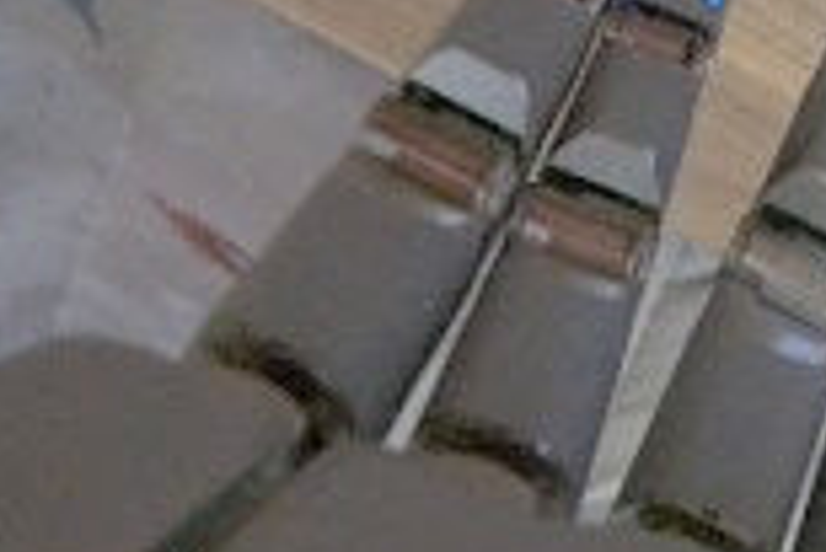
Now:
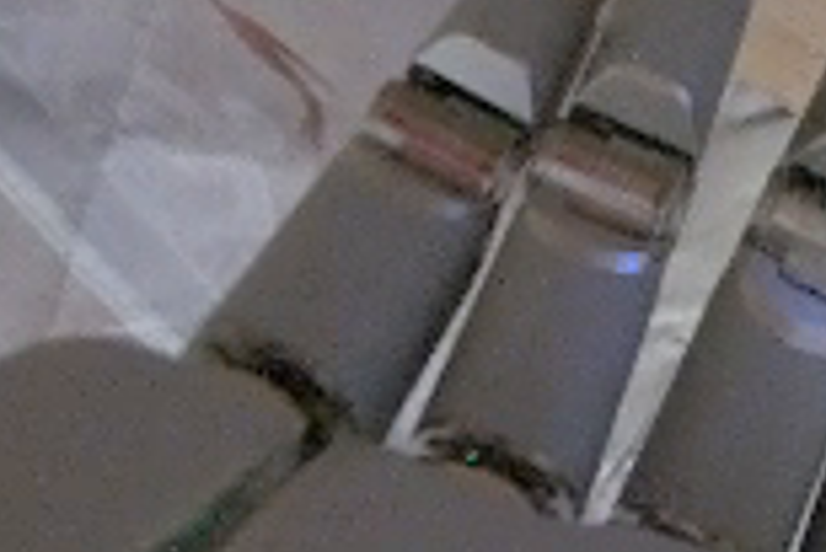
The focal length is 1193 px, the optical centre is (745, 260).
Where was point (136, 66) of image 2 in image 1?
[77, 272]
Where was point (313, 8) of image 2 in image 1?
[257, 201]
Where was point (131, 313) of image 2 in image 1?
hidden
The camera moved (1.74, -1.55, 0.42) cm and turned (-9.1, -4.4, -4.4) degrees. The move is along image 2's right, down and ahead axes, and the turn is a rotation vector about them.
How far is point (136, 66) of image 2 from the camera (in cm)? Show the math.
Match in image 1: (77, 272)
Lens distortion: small, but non-square pixels can throw off triangulation
Depth ≈ 41.7 cm
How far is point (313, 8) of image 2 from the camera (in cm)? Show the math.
Match in image 1: (257, 201)
Lens distortion: small, but non-square pixels can throw off triangulation
Depth ≈ 43.1 cm
